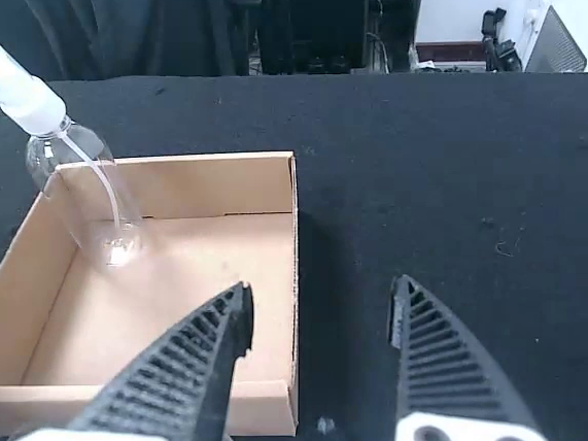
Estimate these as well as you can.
est. distance point (377, 296) to the standing bottle at (78, 181): 17.0 centimeters
the standing bottle at (78, 181) depth value: 24.0 centimeters
measured depth of point (36, 278): 25.9 centimeters
point (481, 40) → point (317, 114) length: 103.3 centimeters
camera depth of point (377, 296): 26.1 centimeters
point (256, 237) camera distance: 29.1 centimeters
point (517, 205) or point (481, 40) farther away: point (481, 40)
range to point (317, 114): 36.7 centimeters
